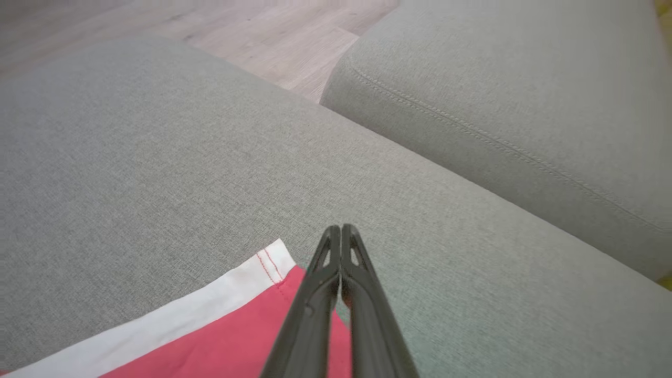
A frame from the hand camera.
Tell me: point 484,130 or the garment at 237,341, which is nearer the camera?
garment at 237,341
